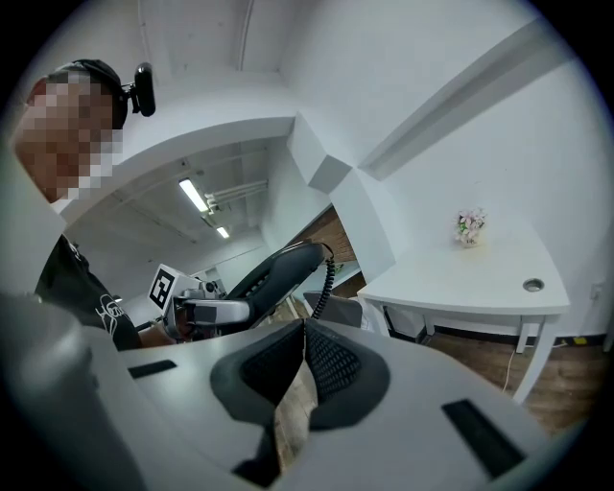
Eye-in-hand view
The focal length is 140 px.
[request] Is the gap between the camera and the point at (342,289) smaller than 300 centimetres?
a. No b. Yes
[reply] b
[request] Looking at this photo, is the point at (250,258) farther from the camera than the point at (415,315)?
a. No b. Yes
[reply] b
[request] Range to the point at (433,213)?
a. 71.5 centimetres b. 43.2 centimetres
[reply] a
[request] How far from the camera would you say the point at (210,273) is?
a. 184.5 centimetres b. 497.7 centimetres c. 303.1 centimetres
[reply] b
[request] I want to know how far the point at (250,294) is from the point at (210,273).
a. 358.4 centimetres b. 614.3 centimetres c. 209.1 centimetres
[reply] b
